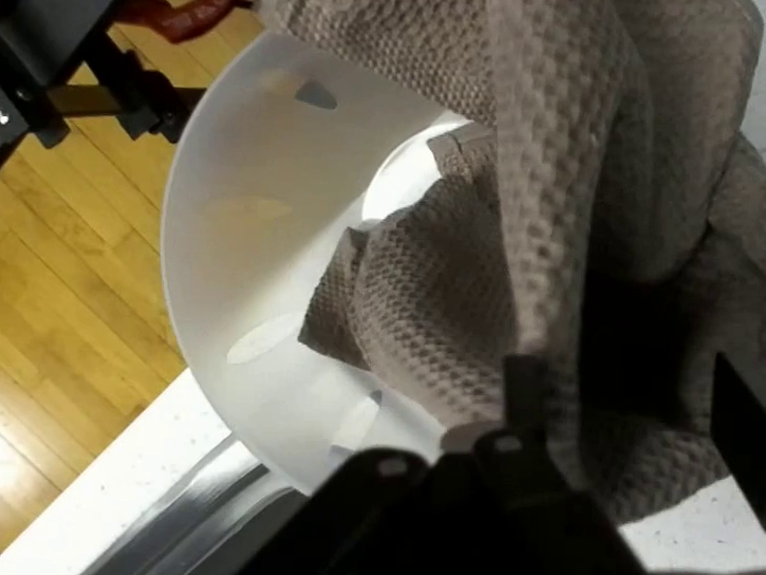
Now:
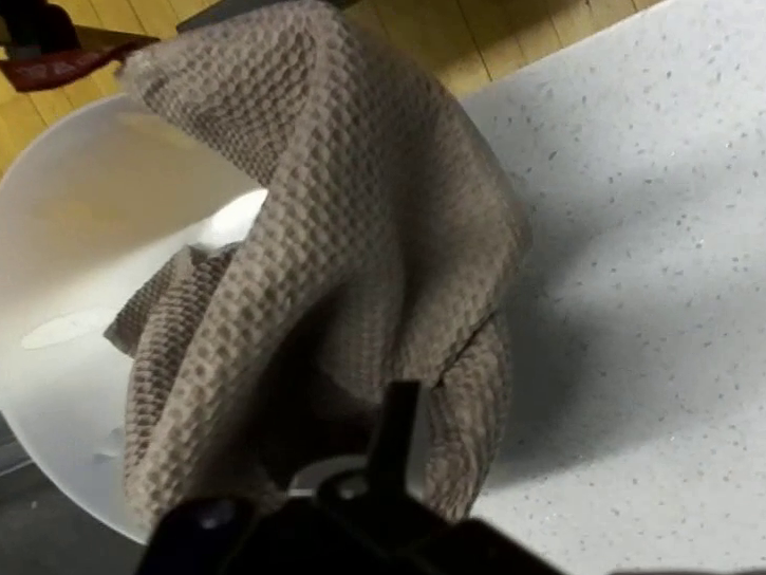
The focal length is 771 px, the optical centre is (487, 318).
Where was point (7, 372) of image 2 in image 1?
[226, 392]
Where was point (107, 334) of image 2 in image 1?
[301, 338]
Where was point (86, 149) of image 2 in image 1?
[239, 123]
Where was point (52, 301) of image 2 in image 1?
[244, 311]
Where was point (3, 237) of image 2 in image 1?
[183, 246]
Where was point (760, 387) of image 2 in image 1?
out of view
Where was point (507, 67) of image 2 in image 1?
hidden
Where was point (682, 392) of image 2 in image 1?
out of view
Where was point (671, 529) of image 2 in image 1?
out of view
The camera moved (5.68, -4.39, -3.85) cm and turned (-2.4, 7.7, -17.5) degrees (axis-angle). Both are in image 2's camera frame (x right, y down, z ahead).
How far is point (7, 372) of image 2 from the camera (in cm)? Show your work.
In image 1: (226, 392)
Lens distortion: small
Without the rotation = (226, 392) rotated by (2.4, -7.7, 17.5) degrees = (100, 261)
Disparity in y = 261 - 372 = -111 px
Pixels from centre = 261 - 318 = -57 px
Depth = (focal length * move down - pixels from centre * move ahead) / disparity = (771 * (-4.39) - (-57) * (-3.85)) / (-111) = (-3384.69 - 219.45) / (-111) = -3604.14 / (-111) = 32.5 cm
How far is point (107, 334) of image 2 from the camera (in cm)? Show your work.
In image 1: (301, 338)
Lens distortion: small
Without the rotation = (301, 338) rotated by (2.4, -7.7, 17.5) degrees = (196, 231)
Disparity in y = 231 - 334 = -103 px
Pixels from centre = 231 - 318 = -87 px
Depth = (focal length * move down - pixels from centre * move ahead) / disparity = (771 * (-4.39) - (-87) * (-3.85)) / (-103) = (-3384.69 - 334.95) / (-103) = -3719.64 / (-103) = 36.1 cm
